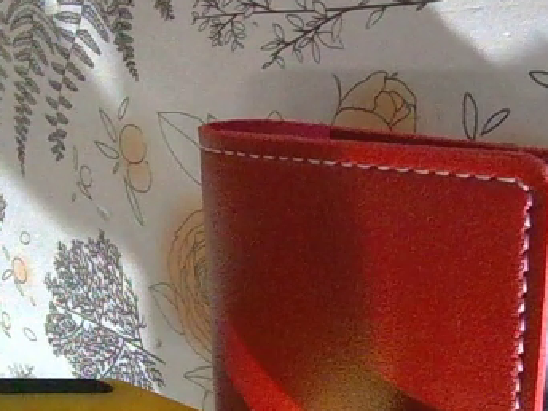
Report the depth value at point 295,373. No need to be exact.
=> 11 centimeters
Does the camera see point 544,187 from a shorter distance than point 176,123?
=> yes
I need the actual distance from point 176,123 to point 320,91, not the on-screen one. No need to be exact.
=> 4 centimeters
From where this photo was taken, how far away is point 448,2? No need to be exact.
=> 10 centimeters
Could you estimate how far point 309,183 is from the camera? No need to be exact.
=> 10 centimeters
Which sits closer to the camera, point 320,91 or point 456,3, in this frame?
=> point 456,3
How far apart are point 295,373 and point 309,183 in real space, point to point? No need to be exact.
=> 3 centimeters
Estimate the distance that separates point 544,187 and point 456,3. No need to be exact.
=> 4 centimeters
